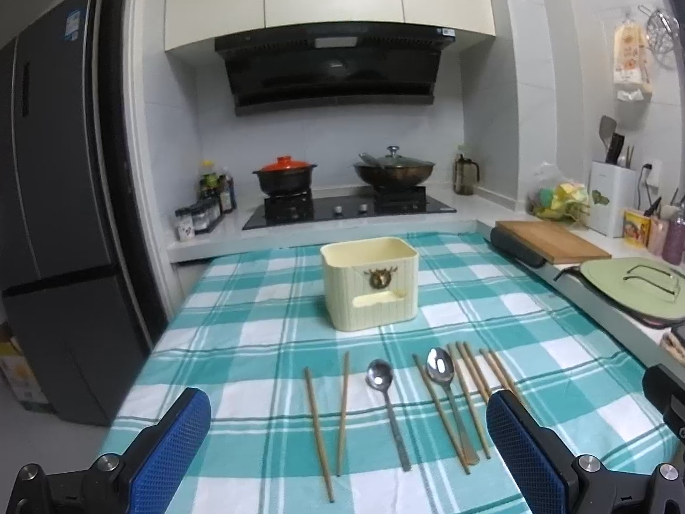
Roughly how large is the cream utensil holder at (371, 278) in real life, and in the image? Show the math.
Real size ≈ 15.9 cm
Edge pixels: (324, 289), (417, 278)
Size in the image = √((417 − 324)² + (289 − 278)²) = 94 px
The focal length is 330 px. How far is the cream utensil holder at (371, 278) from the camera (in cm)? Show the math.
Depth = focal length × real size / size in the image = 330 × 15.9 / 94 = 55.8 cm
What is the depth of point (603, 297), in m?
0.48
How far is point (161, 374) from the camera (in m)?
0.48
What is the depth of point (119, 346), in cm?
99.6
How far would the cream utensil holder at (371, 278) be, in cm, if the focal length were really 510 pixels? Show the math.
Depth = focal length × real size / size in the image = 510 × 15.9 / 94 = 86.3 cm
